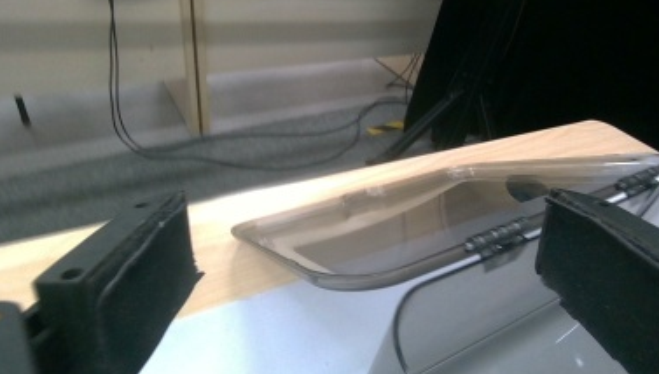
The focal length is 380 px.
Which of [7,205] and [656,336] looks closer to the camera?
[656,336]

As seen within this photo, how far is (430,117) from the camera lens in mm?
1411

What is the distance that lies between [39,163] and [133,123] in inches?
13.08

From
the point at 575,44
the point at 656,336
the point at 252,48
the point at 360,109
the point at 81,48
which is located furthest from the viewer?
the point at 360,109

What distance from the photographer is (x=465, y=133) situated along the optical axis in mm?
1469

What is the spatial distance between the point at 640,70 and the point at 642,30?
0.103 metres

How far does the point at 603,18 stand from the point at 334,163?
918 millimetres

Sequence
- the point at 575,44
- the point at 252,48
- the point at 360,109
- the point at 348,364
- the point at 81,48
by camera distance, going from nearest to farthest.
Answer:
the point at 348,364 → the point at 81,48 → the point at 575,44 → the point at 252,48 → the point at 360,109

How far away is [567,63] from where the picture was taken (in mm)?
1165

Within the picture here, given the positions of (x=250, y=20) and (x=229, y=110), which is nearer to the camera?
(x=250, y=20)

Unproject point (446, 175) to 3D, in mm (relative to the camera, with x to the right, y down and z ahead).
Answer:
(114, -11, 369)

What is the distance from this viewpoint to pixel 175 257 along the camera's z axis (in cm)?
8.2

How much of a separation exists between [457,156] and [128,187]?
3.544ft

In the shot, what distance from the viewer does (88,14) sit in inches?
38.53

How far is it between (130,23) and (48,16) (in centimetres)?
18.8

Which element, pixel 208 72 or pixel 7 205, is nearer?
pixel 7 205

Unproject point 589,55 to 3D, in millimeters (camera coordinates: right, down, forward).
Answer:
(764, -387, 1107)

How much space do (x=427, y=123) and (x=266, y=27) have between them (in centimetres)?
67.0

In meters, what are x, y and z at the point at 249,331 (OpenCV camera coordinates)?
(-0.042, 0.075, 0.196)

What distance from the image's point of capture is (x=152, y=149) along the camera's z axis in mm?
1316

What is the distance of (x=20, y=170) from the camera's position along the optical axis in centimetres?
115.9

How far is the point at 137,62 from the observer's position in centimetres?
112.6

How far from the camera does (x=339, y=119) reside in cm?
166.4
